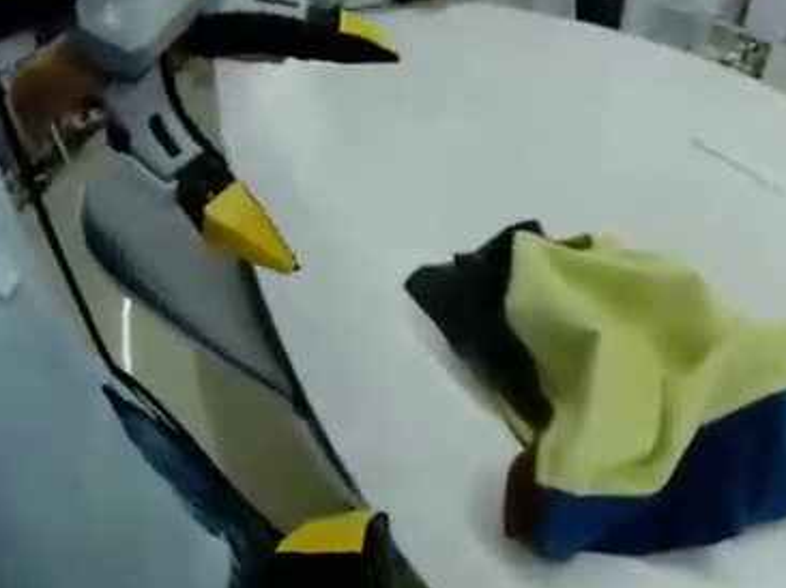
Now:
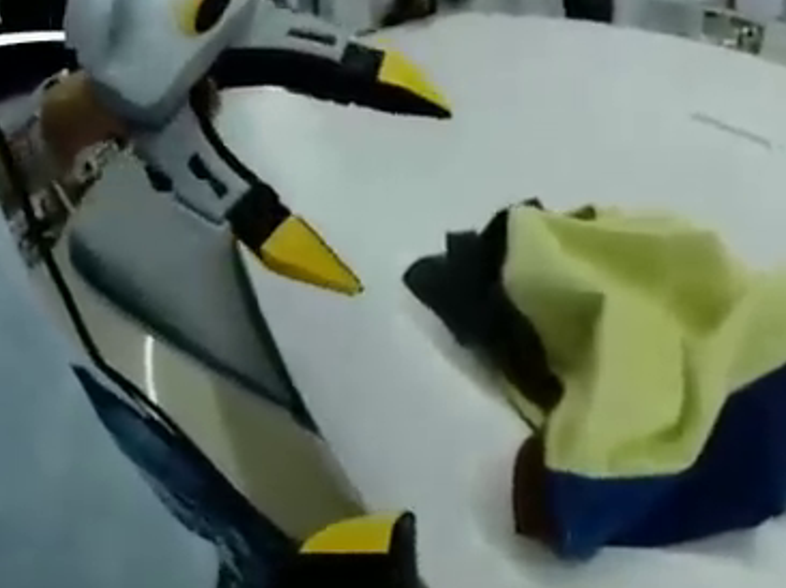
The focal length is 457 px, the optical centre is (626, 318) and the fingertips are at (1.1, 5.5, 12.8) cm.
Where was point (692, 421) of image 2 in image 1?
[664, 450]
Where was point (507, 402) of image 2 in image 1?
[502, 418]
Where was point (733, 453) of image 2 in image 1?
[698, 481]
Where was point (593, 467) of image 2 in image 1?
[578, 485]
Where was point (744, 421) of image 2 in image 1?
[709, 453]
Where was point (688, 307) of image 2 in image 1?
[671, 346]
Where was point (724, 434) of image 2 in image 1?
[691, 463]
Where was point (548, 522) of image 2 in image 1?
[533, 528]
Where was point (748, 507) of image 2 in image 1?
[708, 528]
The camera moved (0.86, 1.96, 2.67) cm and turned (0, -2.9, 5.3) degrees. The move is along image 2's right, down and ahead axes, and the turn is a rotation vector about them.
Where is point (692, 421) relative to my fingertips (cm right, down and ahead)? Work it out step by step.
In image 1: (664, 450)
Lens distortion: too large to triangulate
Depth by eye ≈ 19.7 cm
Right of the camera ≈ 2.9 cm
Down from the camera ≈ 4.6 cm
Offset = (right, down, depth) − fingertips = (2.9, 4.6, 19.7) − (1.1, 5.5, 12.8) = (1.8, -0.9, 6.9) cm
If I closed now, would that point be between the fingertips? no
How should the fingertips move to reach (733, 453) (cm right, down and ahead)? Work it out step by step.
In image 1: (698, 481)
Lens distortion: too large to triangulate
Depth by eye ≈ 19.8 cm
Right of the camera ≈ 4.9 cm
Down from the camera ≈ 6.2 cm
Offset = (right, down, depth) − fingertips = (4.9, 6.2, 19.8) − (1.1, 5.5, 12.8) = (3.8, 0.7, 7.0) cm
If I closed now, would that point be between the fingertips? no
